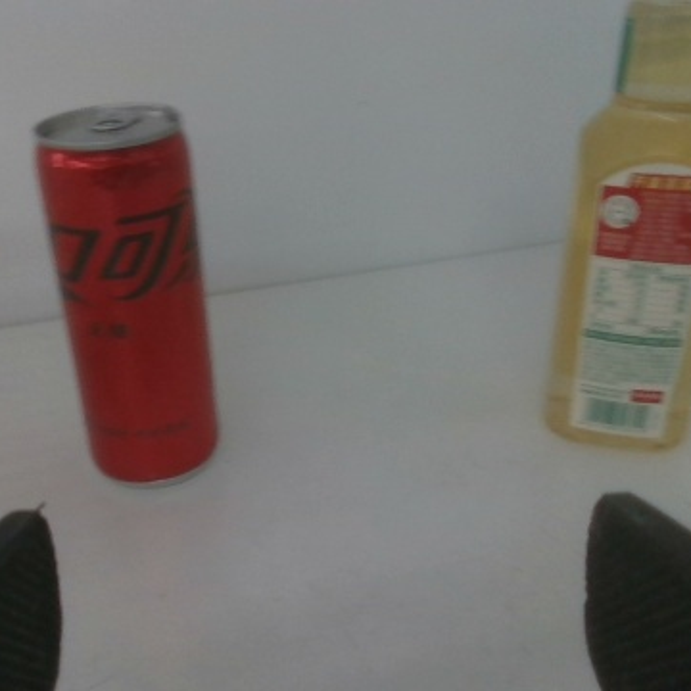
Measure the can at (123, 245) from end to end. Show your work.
Actual span ≈ 15.3 cm
Edges: (106, 107), (152, 480)
Apparent span = √((152 - 106)² + (480 - 107)²) = 376 px
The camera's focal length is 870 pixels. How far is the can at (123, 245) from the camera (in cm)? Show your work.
Depth = focal length · actual span / apparent span = 870 · 15.3 / 376 = 35.4 cm
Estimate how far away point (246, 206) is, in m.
0.538
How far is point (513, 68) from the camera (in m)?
0.538
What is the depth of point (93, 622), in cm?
30.1
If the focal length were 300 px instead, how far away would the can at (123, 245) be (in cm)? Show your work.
Depth = focal length · actual span / apparent span = 300 · 15.3 / 376 = 12.2 cm
